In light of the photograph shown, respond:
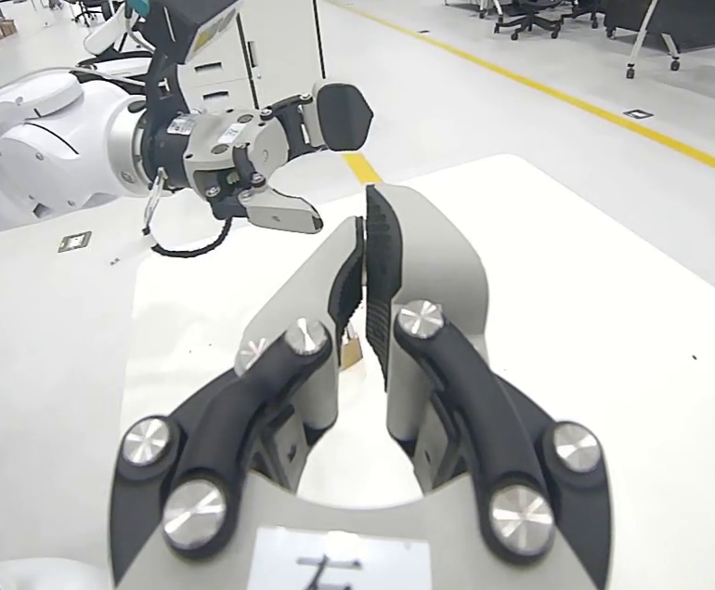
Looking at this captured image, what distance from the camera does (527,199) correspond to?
23.54 inches

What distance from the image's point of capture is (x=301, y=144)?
1.110 feet

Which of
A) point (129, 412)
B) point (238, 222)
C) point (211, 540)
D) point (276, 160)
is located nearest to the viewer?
point (211, 540)

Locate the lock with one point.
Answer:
(350, 349)

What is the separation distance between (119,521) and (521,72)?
3.84 meters

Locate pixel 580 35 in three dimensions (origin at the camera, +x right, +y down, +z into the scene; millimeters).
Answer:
(2112, -2391, 3727)

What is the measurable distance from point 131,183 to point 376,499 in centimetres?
30.2

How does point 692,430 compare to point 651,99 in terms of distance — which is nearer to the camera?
point 692,430

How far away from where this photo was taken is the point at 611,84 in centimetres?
282.0

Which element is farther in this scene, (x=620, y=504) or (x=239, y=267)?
(x=239, y=267)

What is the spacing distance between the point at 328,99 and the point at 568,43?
4.37 m

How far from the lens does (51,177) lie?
315mm

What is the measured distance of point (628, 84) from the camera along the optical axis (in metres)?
2.78

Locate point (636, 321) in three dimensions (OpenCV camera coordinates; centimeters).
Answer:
(27.1, 2.4, 43.6)

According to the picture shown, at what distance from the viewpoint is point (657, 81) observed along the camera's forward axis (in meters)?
2.76

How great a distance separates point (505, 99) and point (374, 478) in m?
3.05

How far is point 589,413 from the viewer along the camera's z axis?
37.6 cm

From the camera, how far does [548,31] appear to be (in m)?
3.97
